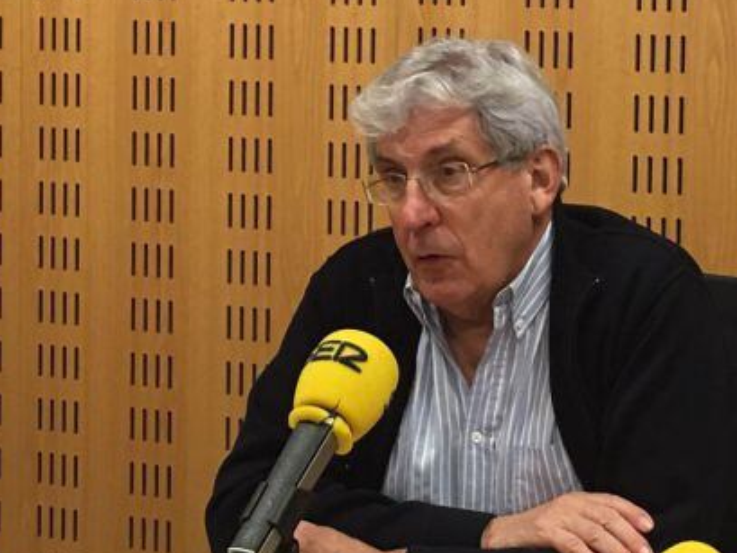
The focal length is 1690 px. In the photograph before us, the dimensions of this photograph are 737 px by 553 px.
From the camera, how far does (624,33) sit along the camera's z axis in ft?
11.3

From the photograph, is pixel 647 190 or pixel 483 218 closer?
pixel 483 218

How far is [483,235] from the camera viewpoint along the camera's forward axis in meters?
2.54

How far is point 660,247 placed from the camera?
8.64ft

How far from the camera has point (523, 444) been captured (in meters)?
2.53

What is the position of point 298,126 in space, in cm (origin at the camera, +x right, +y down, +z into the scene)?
(-15, -32, 366)

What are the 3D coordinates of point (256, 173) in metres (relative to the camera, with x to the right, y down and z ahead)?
(-0.24, -0.22, 3.70)

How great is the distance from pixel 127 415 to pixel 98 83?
0.75m

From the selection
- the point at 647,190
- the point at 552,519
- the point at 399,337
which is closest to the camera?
the point at 552,519

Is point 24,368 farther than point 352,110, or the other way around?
point 24,368

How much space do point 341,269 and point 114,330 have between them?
1.23 metres

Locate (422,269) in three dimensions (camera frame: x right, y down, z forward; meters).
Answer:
(0.08, -0.01, 2.56)

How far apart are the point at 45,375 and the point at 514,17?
1357mm

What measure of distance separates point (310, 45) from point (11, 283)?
906 millimetres

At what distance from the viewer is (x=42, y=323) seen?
391 cm

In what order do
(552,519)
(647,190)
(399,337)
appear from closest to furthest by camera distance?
(552,519), (399,337), (647,190)

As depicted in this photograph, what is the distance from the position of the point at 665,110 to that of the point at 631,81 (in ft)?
0.30

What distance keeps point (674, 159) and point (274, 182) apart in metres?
0.87

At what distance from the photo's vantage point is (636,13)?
3.42 metres

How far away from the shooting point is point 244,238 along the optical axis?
372 cm

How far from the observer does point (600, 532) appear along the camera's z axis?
2.21 metres

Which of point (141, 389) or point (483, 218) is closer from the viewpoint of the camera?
point (483, 218)

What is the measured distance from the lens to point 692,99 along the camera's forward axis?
340cm
